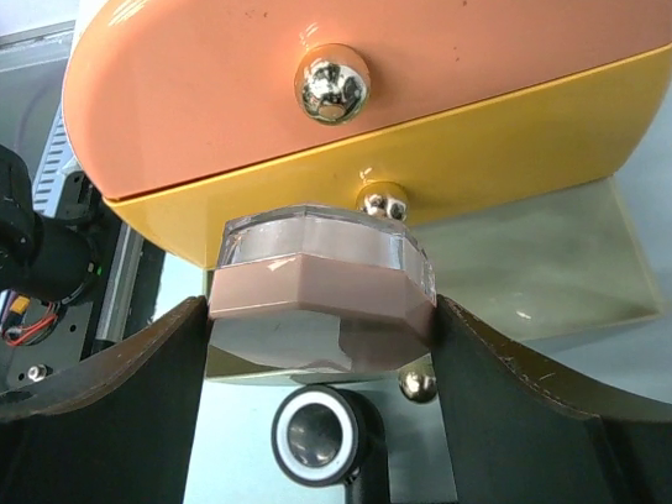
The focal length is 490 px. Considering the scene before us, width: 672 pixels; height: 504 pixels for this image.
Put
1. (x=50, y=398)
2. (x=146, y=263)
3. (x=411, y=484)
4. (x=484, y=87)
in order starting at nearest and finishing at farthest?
1. (x=50, y=398)
2. (x=484, y=87)
3. (x=411, y=484)
4. (x=146, y=263)

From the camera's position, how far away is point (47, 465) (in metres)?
0.061

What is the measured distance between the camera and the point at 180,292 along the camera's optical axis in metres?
0.380

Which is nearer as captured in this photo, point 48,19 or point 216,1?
point 216,1

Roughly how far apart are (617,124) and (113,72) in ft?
0.583

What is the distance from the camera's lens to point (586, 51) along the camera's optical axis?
0.152 metres

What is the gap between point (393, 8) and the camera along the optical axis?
132 mm

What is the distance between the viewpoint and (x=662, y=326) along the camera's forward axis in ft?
0.915

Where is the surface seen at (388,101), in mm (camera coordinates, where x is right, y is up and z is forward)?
(17, 50, 160)

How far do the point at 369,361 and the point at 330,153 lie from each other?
0.077 meters

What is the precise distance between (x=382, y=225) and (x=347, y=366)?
5.1cm

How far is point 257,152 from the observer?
0.175 metres

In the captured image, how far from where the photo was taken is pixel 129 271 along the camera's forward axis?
39.5 cm

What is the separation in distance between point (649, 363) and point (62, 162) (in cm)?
50.9

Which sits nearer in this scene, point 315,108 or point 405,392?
point 315,108

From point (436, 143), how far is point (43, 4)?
1.859 ft

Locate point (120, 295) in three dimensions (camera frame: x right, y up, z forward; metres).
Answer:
(-0.174, -0.036, 0.384)

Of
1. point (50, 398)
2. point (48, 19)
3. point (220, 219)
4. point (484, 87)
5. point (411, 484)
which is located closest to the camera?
point (50, 398)

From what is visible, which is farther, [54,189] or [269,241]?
[54,189]

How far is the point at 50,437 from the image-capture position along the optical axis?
0.202 feet

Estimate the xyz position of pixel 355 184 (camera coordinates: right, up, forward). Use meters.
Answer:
(0.008, 0.027, 0.196)

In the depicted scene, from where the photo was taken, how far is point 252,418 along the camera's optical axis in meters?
0.321

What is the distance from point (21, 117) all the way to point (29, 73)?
0.067 m
